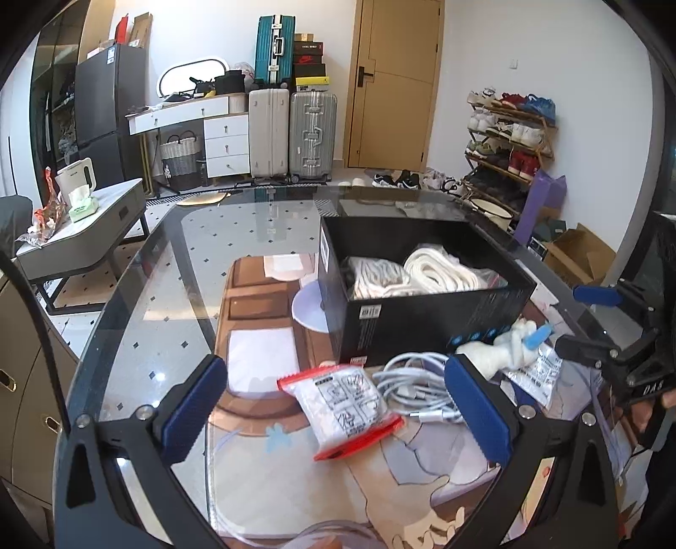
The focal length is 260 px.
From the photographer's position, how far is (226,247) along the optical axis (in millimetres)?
331

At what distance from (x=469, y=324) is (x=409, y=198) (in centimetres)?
43.8

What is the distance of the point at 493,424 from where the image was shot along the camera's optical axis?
61 mm

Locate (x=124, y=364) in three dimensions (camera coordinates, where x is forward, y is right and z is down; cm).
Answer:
(16.9, -19.4, 7.7)

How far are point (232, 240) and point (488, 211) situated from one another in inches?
42.80

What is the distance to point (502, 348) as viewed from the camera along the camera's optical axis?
0.185 m

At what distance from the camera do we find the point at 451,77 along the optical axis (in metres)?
1.722

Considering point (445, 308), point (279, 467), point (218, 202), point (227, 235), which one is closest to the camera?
point (279, 467)

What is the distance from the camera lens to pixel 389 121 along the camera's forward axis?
2.150 meters

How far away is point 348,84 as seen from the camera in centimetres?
184.5

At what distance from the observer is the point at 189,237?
351mm

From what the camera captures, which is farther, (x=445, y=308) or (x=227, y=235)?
(x=227, y=235)

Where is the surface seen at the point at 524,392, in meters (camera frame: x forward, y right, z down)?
(0.172, 0.169, 0.100)

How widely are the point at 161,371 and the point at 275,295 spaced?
0.134m

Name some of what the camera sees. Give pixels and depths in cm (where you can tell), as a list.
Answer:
- red-edged packet (344, 408): 14.5 cm
- cable (416, 389)

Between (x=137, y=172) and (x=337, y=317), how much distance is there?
2350mm

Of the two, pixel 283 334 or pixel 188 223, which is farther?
pixel 188 223

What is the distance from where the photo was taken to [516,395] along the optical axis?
17.1cm
